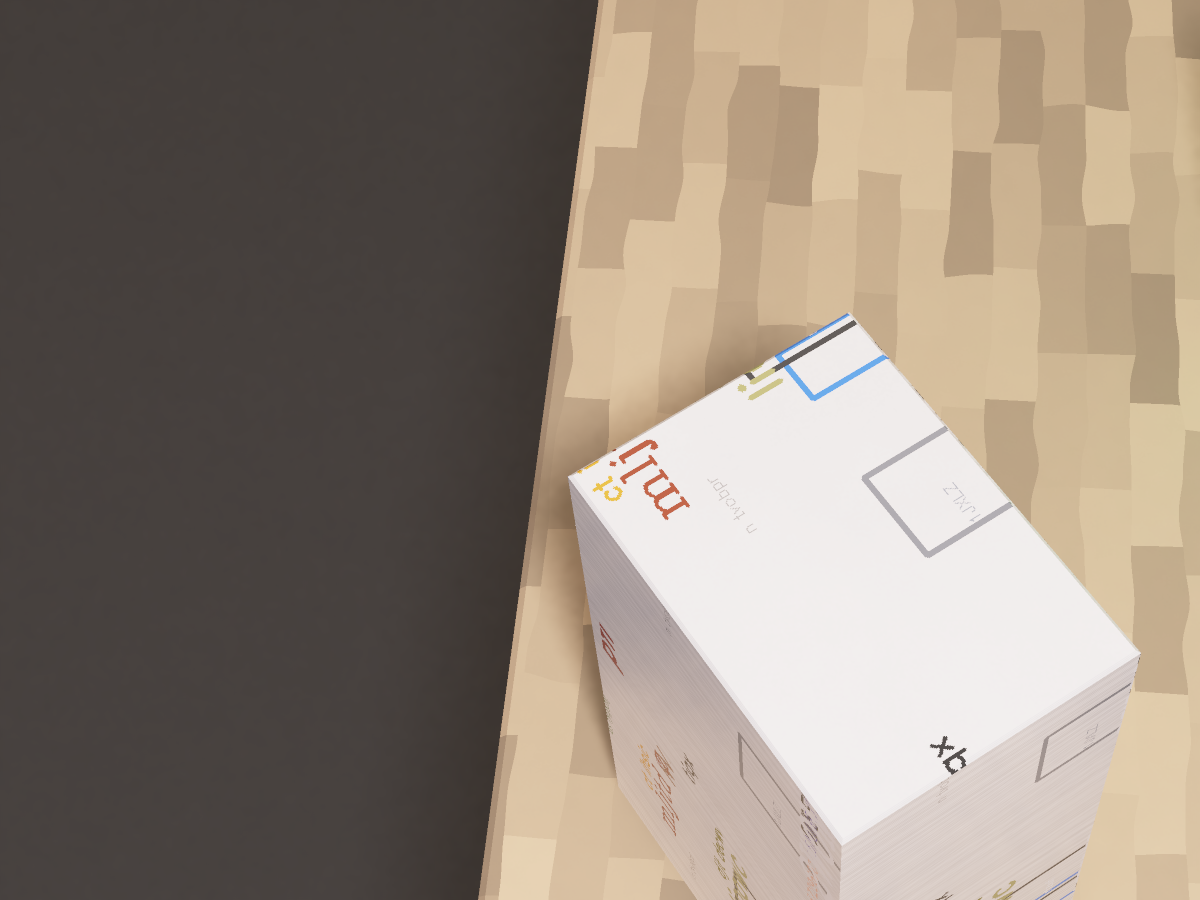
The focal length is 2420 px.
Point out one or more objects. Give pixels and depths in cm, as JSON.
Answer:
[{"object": "box", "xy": [843, 646], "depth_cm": 46.0}]

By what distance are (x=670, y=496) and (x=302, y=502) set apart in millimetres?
1001

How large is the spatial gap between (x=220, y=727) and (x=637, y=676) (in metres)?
0.898

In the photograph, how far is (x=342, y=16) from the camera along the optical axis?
5.428ft

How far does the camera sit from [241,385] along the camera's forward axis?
59.33 inches

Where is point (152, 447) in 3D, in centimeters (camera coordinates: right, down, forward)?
(-27.5, -0.2, 148.8)

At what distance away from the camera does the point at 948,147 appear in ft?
2.358

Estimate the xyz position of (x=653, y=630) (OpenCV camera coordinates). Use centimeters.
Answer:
(1.1, 3.6, 48.8)

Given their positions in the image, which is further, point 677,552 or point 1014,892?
point 1014,892

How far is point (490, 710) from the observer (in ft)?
4.535

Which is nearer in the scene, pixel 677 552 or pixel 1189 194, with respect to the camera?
pixel 677 552

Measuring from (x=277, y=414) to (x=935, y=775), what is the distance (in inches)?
42.66

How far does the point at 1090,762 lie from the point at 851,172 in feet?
0.881

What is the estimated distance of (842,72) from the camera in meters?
0.736

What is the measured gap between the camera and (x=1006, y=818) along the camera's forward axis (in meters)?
0.488

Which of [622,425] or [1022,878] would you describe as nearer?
[1022,878]

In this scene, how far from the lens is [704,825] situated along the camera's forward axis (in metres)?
0.546

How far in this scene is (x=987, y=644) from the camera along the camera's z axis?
0.458m
